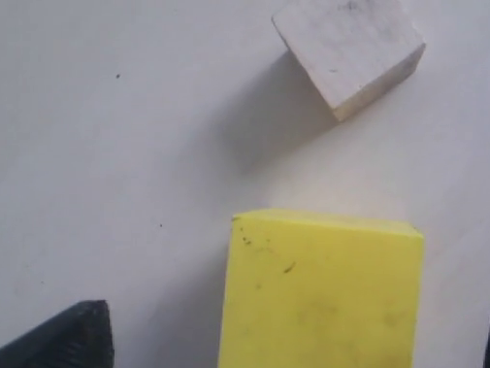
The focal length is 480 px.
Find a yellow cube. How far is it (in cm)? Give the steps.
Position in the image: (322, 298)
Edge pixels: (224, 305), (414, 326)
Size in the image = √((414 - 224)² + (326 - 305)²) = 191 px
Actual size ≈ 5.7 cm
Distance = focal length × actual size / size in the image = 480 × 5.7 / 191 = 14.3 cm
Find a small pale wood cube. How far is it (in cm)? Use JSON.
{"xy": [356, 48], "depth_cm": 15.8}
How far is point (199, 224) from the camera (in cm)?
21.1
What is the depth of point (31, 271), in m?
0.224
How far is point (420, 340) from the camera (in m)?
0.199
